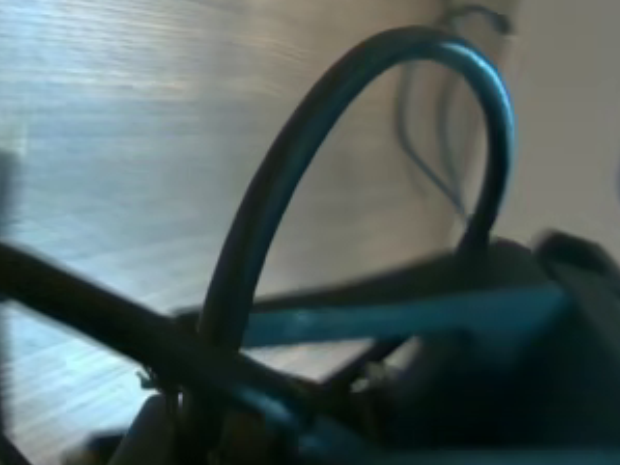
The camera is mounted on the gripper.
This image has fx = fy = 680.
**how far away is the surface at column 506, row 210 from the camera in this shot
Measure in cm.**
Maybe 88.5 centimetres.

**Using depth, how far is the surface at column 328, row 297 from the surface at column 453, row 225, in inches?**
Looks like 31.7 inches.

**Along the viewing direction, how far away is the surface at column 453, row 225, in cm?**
I'd say 91.5 centimetres.

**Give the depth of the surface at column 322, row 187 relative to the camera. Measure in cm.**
53.9 centimetres, roughly.

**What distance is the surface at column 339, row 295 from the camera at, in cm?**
I'd say 13.3 centimetres.

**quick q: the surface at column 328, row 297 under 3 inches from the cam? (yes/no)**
No.

